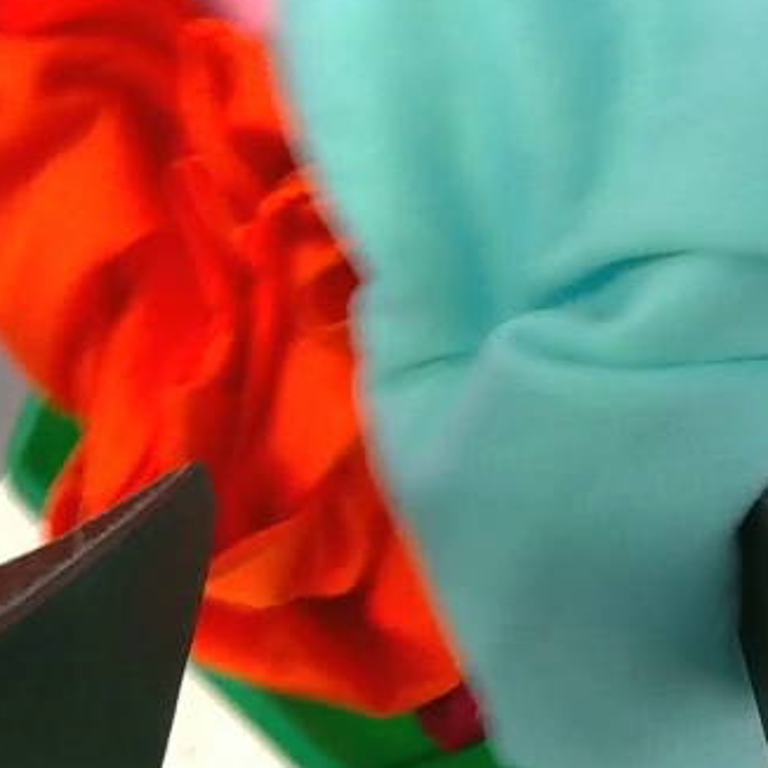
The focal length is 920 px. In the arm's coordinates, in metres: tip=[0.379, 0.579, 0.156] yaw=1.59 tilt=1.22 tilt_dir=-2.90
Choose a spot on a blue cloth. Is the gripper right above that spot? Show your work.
Blue cloth: pixel (738, 118)
Going straight down, the gripper lands at: (462, 491)
Error right in the picture ≈ 0.053 m
Error up in the picture ≈ 0.043 m
Picture right, in the arm's axes = (cos(yaw), sin(yaw)) = (cos(1.59), sin(1.59)) = (-0.019, 1.000)
Picture up, in the arm's axes = (-sin(yaw), cos(yaw)) = (-1.000, -0.019)
Move = error right * picture right + error up * picture up = 0.053 * (-0.019, 1.000) + 0.043 * (-1.000, -0.019) = (-0.044, 0.052) m
Target = tip + move = (0.379, 0.579) + (-0.044, 0.052) = (0.335, 0.631) m
Distance to move = sqrt((-0.044)^2 + 0.052^2) = 0.068 m
Lined up (within 0.02 m)? 0.068 >= 0.02, so no
